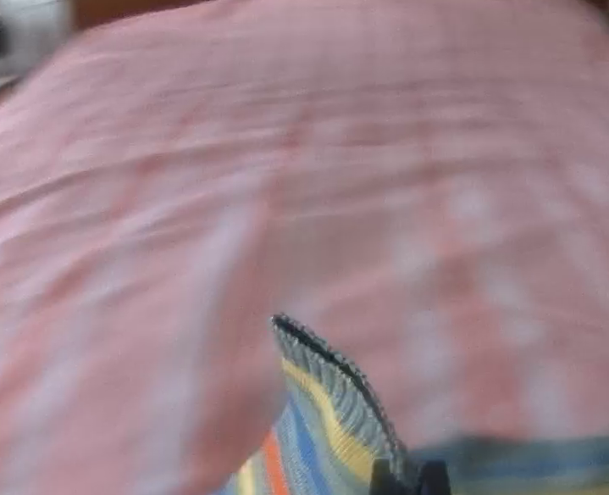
### Depth estimate for the spot at 29,466, please.
305 millimetres

### What's the depth to the spot at 363,197?
595 millimetres

### Looking at this photo, what's the depth of the spot at 539,354?
379 millimetres

### If I'm looking through this camera, how far away is the spot at 251,114?
841 millimetres

